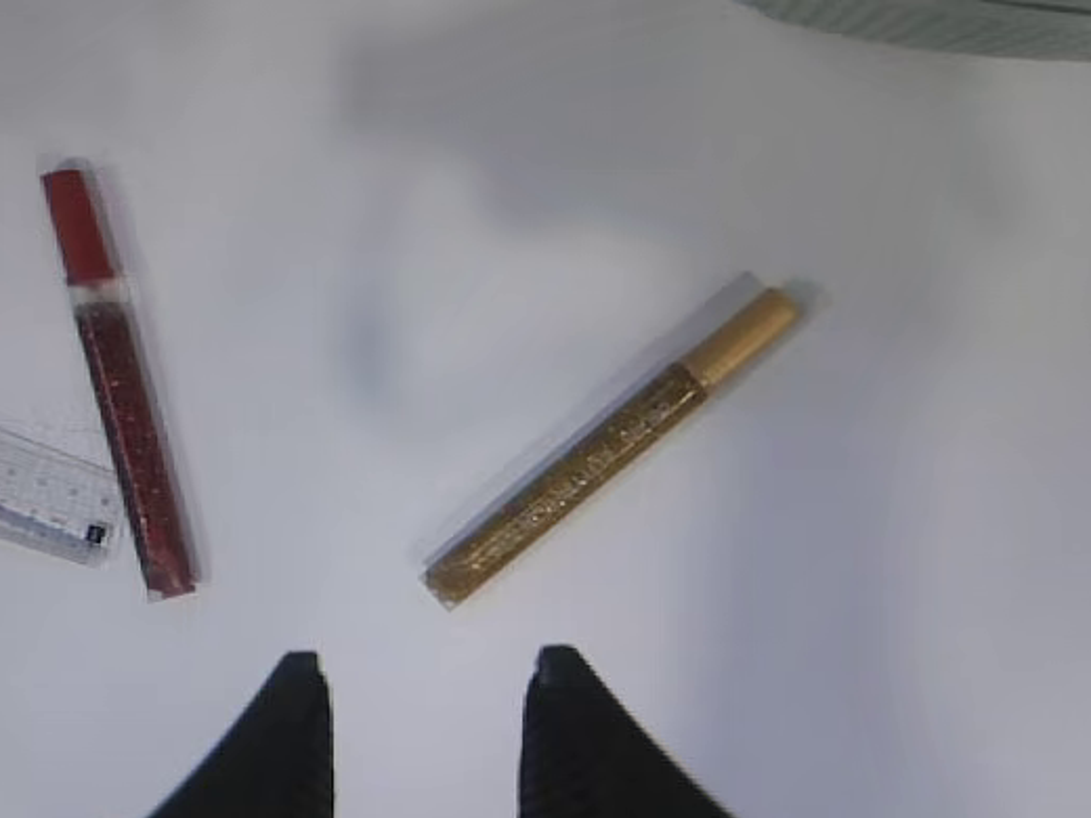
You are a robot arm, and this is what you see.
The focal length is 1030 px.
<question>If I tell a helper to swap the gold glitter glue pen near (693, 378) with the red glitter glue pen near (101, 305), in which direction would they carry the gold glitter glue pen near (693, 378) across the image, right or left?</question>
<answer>left</answer>
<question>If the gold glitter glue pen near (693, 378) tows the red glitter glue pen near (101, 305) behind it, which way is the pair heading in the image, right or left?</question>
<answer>right</answer>
